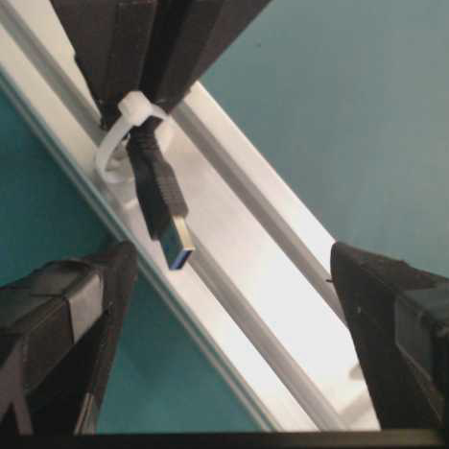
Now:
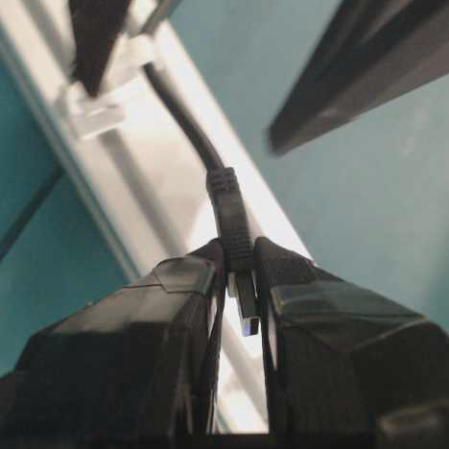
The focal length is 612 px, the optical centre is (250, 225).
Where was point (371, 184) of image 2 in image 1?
out of view
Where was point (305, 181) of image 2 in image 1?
[381, 211]
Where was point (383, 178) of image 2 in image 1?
out of view
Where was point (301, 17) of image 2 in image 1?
[353, 33]
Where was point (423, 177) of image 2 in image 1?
out of view
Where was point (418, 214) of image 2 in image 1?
out of view
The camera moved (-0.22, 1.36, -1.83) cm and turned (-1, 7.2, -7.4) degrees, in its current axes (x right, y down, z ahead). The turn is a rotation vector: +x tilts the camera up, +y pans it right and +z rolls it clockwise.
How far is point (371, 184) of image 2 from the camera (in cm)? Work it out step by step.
Match in image 1: out of view, so can't triangulate
Estimated depth ≈ 27.0 cm
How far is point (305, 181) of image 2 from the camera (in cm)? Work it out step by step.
Match in image 1: (381, 211)
Lens distortion: small
Corrected for the turn = (381, 211) rotated by (1, -7.2, 7.4) degrees = (304, 212)
Parallax in y = 212 − 181 = 31 px
Pixels from centre = 212 − 225 = -13 px
Depth = (focal length × move down − pixels from centre × move ahead) / parallax = (612 × 1.36 − (-13) × (-1.83)) / 31 = (832.32 − 23.79) / 31 = 808.53 / 31 = 26.1 cm
